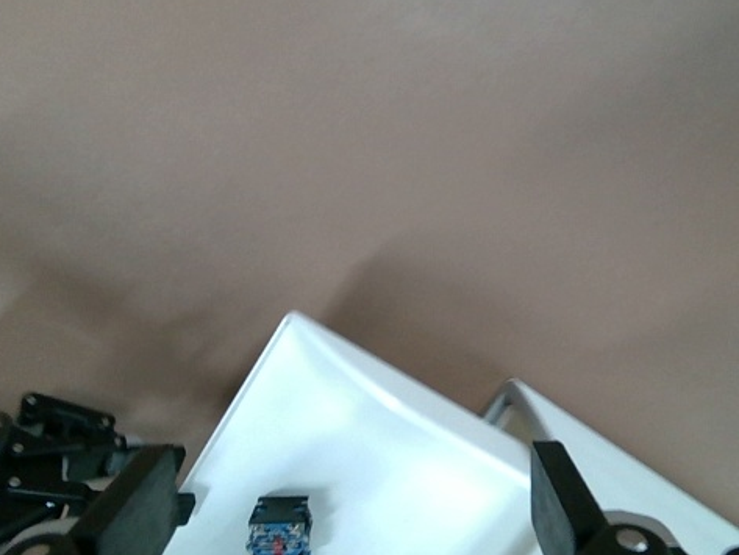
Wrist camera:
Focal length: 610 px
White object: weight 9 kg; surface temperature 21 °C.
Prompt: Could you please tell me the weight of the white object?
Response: The white object weighs 9 kg.

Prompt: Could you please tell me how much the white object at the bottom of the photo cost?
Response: Sorry, the photo can't tell me.

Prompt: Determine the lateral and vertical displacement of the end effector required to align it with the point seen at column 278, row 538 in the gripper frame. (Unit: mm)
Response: Move the gripper 54 mm left and 138 mm down.

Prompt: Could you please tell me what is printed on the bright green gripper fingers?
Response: The gripper fingers are actually black.

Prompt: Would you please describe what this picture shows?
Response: Black gripper parts reach in at the lower corners near a white, smooth-surfaced object with a small black and blue patterned item on it, against a plain brownish-beige surface.

